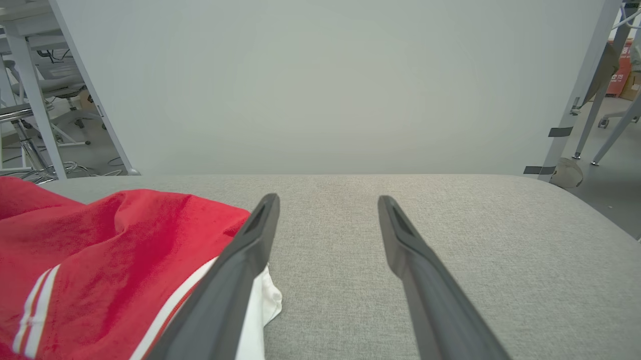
The grey table @ (x=451, y=224) is how far from the camera, in cm? Number only.
30.0
I need to know which of pixel (x=484, y=163) and pixel (x=411, y=237) is farther from the camera.
pixel (x=484, y=163)
Say the depth of pixel (x=342, y=255). I need it in cm. Number only.
26.3
Determine the additional camera distance of pixel (x=548, y=141) over pixel (x=468, y=209). I need it in cm. Number only.
20.7
how far away is pixel (x=429, y=163) from the camera in this shot
I need it in cm. Number only.
61.3
